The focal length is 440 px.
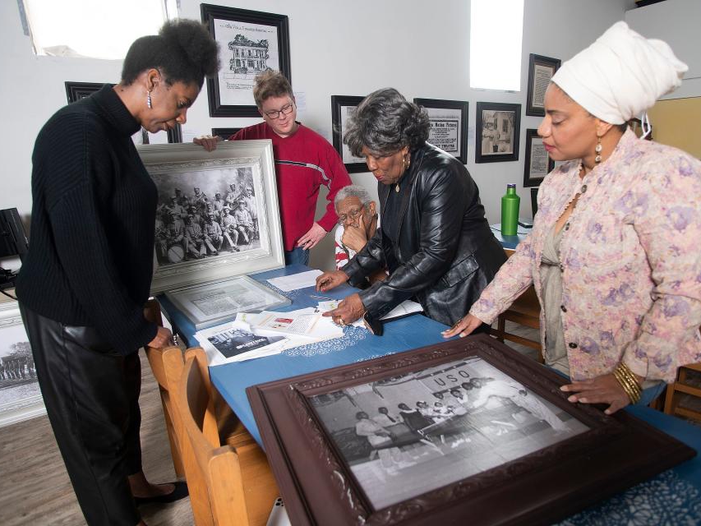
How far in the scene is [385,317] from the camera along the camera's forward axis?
1.46 m

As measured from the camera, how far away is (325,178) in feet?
8.41

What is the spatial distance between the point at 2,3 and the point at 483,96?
350 cm

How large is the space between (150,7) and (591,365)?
2850 mm

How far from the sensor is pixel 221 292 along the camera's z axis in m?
1.82

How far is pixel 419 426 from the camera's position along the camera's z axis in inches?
32.4

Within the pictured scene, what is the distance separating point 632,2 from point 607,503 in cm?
647

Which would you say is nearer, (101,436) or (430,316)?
(101,436)

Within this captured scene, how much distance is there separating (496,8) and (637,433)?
428 centimetres

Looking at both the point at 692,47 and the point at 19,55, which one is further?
the point at 692,47

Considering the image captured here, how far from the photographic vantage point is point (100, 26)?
96.5 inches

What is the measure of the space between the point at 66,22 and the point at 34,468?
222cm

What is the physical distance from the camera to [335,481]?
698mm

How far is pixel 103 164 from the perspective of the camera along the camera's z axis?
44.8 inches

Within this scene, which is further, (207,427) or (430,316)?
(430,316)

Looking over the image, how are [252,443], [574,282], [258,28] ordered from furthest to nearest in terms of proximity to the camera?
[258,28] > [252,443] > [574,282]

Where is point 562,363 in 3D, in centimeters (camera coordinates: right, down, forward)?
(60, 28, 125)

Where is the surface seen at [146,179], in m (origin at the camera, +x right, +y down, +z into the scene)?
(-0.61, -0.25, 1.34)

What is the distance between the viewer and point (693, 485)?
0.69 metres

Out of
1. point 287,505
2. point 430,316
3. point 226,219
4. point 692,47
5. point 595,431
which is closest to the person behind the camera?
point 287,505

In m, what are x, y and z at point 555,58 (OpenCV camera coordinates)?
(2.14, -2.13, 4.59)

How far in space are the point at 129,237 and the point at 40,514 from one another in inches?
53.8

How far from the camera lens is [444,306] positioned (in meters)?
1.61
